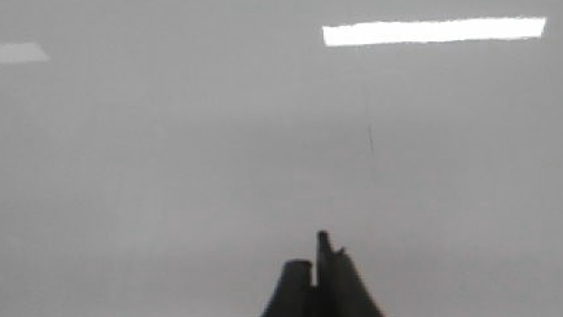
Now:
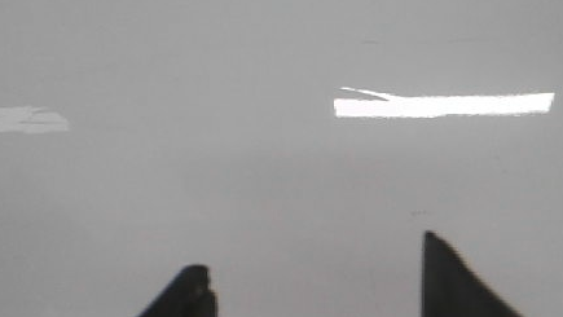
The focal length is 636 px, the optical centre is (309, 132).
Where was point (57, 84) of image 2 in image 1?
out of view
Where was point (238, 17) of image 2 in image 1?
out of view
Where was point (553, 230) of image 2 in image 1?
out of view
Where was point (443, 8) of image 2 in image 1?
out of view
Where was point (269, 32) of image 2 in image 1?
out of view
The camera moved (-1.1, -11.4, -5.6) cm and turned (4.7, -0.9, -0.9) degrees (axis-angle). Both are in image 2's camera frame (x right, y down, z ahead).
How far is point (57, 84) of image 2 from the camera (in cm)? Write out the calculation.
Match in image 1: out of view, so can't triangulate
Estimated depth ≈ 37.8 cm
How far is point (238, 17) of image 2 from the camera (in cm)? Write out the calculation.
Match in image 1: out of view, so can't triangulate
Estimated depth ≈ 35.8 cm
